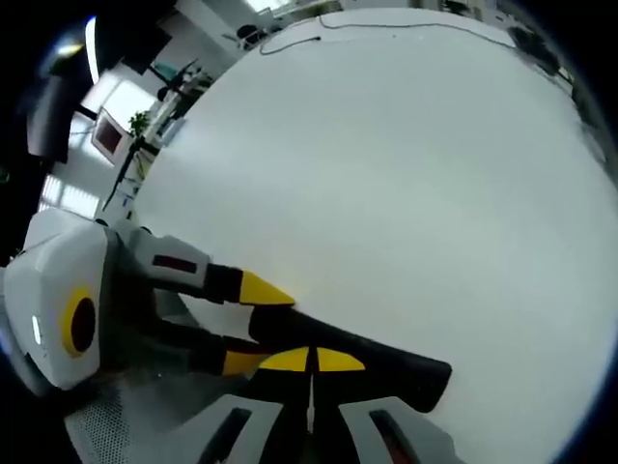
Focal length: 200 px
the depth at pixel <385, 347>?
112 millimetres
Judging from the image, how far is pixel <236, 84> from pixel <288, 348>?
603 millimetres
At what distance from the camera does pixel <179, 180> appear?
331 millimetres
